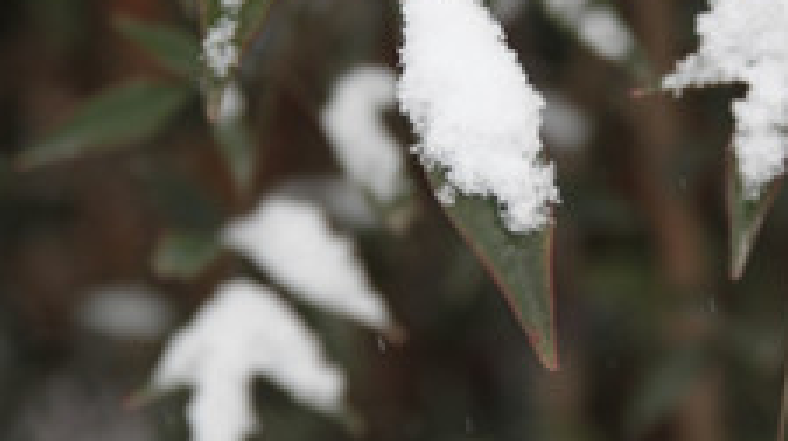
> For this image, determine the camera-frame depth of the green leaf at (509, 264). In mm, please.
Somewhere near 305 mm.
